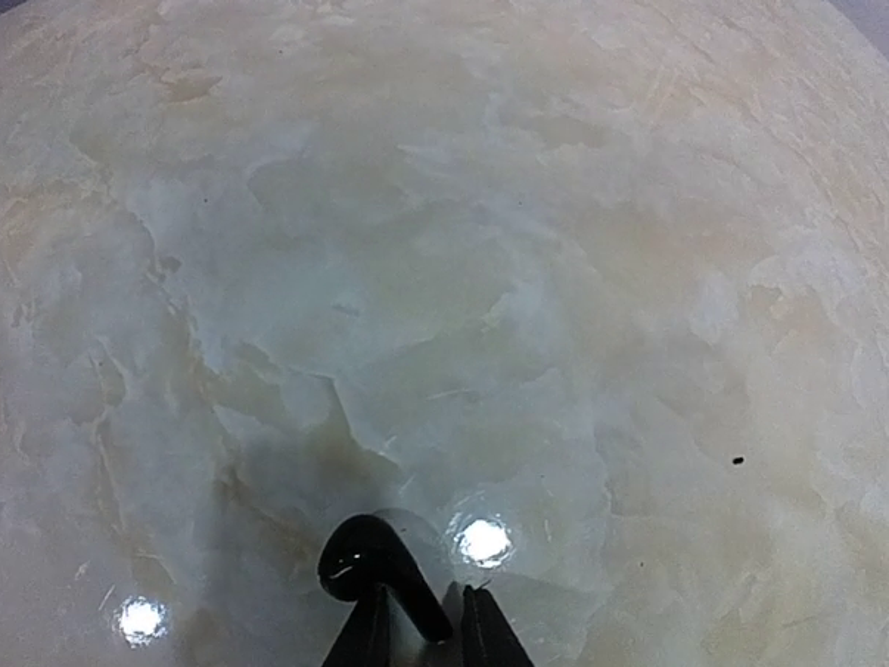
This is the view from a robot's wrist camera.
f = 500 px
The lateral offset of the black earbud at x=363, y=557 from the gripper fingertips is 12 millimeters to the left.
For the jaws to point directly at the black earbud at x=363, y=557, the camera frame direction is up.
